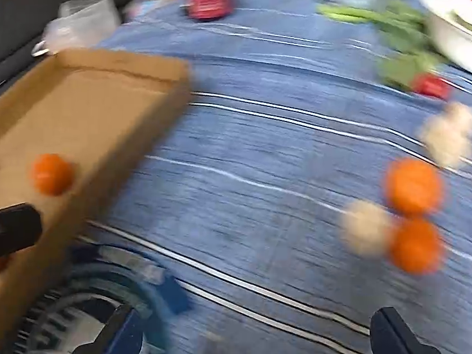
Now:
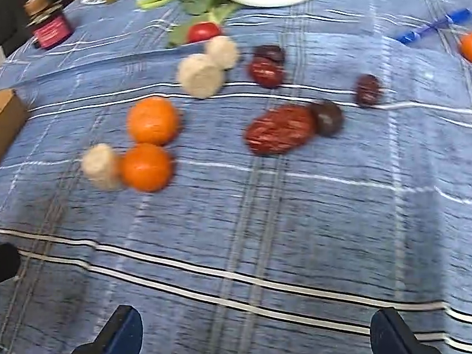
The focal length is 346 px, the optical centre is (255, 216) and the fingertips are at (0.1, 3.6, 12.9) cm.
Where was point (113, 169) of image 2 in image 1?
[385, 239]
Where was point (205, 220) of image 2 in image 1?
[465, 319]
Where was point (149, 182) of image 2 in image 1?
[424, 267]
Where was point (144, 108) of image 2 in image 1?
[414, 171]
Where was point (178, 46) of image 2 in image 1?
[408, 92]
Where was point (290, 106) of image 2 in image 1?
out of view
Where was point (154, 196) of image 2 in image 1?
[418, 280]
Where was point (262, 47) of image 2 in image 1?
out of view
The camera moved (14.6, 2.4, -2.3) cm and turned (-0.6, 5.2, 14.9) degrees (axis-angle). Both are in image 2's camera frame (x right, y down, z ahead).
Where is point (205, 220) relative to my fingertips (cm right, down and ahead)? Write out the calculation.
Match in image 1: (465, 319)
Lens distortion: too large to triangulate
Depth by eye ≈ 19.9 cm
Right of the camera = (x − centre x) × depth / focal length = (205 − 255) × 19.9 / 346 = -2.9 cm
Down from the camera = (y − centre y) × depth / focal length = (220 − 216) × 19.9 / 346 = 0.2 cm
Offset = (right, down, depth) − fingertips = (-2.9, 0.2, 19.9) − (0.1, 3.6, 12.9) = (-3.0, -3.4, 7.0) cm
Between the fingers? no
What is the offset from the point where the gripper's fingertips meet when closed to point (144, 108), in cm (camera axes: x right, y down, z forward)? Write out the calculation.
Match in image 1: (414, 171)
Lens distortion: too large to triangulate
Depth by eye ≈ 22.1 cm
Right of the camera ≈ -7.6 cm
Down from the camera ≈ -7.4 cm
Offset = (right, down, depth) − fingertips = (-7.6, -7.4, 22.1) − (0.1, 3.6, 12.9) = (-7.7, -11.0, 9.2) cm
Between the fingers? no
